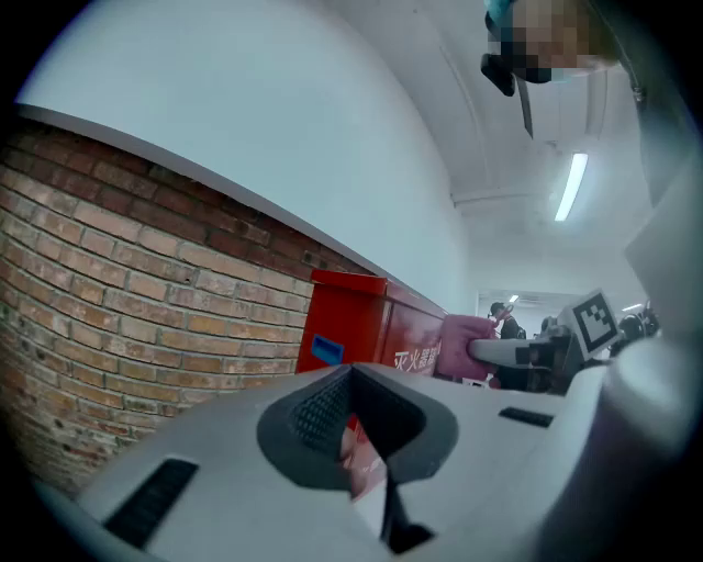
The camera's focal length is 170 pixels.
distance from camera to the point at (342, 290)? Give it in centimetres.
28
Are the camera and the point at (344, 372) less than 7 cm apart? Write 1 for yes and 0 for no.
0
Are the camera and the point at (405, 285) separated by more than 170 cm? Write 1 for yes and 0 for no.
0
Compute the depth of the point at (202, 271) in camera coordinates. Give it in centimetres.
36
